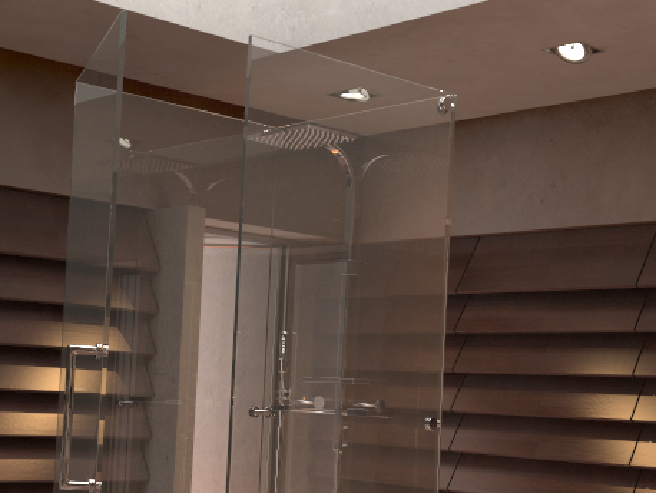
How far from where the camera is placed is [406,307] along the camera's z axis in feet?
13.4

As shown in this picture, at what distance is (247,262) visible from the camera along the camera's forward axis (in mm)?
3619

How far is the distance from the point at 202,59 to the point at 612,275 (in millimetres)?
1991

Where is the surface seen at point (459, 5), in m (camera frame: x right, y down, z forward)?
(0.43, -0.80, 4.35)

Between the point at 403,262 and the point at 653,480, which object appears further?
the point at 653,480

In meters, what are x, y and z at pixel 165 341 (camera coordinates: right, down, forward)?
(-0.58, 0.34, 4.50)

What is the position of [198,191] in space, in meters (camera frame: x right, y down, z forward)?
(-0.47, -0.20, 4.64)

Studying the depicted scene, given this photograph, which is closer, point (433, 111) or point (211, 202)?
point (433, 111)

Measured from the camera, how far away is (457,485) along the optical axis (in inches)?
237

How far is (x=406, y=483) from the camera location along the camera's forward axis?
4035 mm

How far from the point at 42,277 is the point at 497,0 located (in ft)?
7.50

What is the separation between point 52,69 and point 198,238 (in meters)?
1.35

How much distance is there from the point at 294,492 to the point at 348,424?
0.97ft

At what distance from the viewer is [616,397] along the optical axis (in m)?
5.52

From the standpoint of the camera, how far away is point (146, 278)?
445 cm

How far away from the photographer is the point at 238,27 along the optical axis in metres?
4.86

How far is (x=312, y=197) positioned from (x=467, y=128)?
105 inches

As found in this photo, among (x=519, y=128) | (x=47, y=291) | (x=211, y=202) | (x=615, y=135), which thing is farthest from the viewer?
(x=519, y=128)

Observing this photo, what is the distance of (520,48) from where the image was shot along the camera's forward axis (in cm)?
481

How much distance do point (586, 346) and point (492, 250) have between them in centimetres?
75

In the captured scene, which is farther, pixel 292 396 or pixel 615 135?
pixel 615 135

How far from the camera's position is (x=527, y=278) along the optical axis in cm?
590

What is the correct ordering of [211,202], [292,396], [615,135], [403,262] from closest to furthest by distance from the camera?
[292,396] < [403,262] < [211,202] < [615,135]
